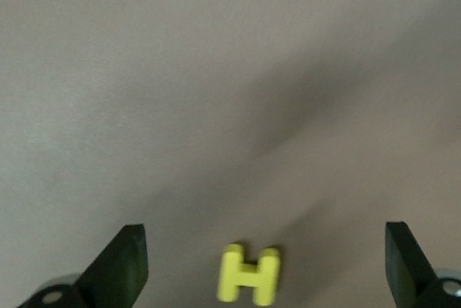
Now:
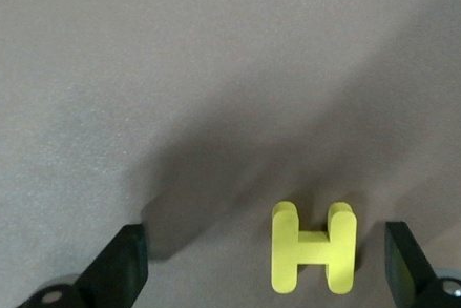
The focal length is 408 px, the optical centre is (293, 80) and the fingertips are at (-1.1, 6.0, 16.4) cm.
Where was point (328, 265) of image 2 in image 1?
[257, 288]
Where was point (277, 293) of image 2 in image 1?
[221, 301]
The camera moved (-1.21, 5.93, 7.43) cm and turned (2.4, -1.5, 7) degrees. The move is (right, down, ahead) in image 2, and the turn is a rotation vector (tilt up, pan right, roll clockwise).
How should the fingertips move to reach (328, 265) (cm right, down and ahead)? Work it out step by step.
Same point in image 1: (257, 288)
Lens distortion: small
Without the rotation = (257, 288) rotated by (-2.4, 1.5, -7) degrees = (294, 312)
Shift in y = 312 - 265 = 47 px
Pixels from centre = 312 - 80 = 232 px
Depth = (focal length × move down - pixels from centre × move ahead) / shift = (408 × 5.93 - 232 × 7.43) / 47 = (2419.44 - 1723.76) / 47 = 695.68 / 47 = 14.8 cm
Right of the camera = (x - centre x) × depth / focal length = (328 - 293) × 14.8 / 408 = 1.3 cm
Down from the camera = (y - centre y) × depth / focal length = (265 - 80) × 14.8 / 408 = 6.7 cm
Offset = (right, down, depth) - fingertips = (1.3, 6.7, 14.8) - (-1.1, 6.0, 16.4) = (2.4, 0.7, -1.6) cm
Is that point where the fingertips would close? maybe
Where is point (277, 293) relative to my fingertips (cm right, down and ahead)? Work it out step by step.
Same point in image 1: (221, 301)
Lens distortion: small
Without the rotation = (221, 301) rotated by (-2.4, 1.5, -7) degrees = (259, 329)
Shift in y = 329 - 293 = 36 px
Pixels from centre = 329 - 80 = 249 px
Depth = (focal length × move down - pixels from centre × move ahead) / shift = (408 × 5.93 - 249 × 7.43) / 36 = (2419.44 - 1850.07) / 36 = 569.37 / 36 = 15.8 cm
Right of the camera = (x - centre x) × depth / focal length = (277 - 293) × 15.8 / 408 = -0.6 cm
Down from the camera = (y - centre y) × depth / focal length = (293 - 80) × 15.8 / 408 = 8.2 cm
Offset = (right, down, depth) - fingertips = (-0.6, 8.2, 15.8) - (-1.1, 6.0, 16.4) = (0.5, 2.2, -0.6) cm
Is that point where the fingertips would close? no
